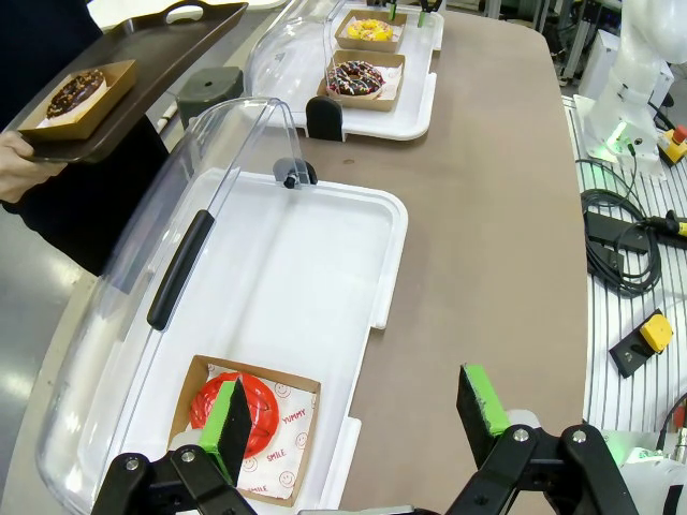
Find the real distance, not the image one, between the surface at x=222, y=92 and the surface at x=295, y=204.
approx. 48.1 in

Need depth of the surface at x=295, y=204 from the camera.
approx. 20.2 in

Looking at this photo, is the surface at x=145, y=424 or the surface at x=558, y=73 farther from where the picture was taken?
the surface at x=558, y=73

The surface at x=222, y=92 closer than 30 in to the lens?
no

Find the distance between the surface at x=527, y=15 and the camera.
approx. 72.6 in

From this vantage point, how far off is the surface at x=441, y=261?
approx. 18.5 in

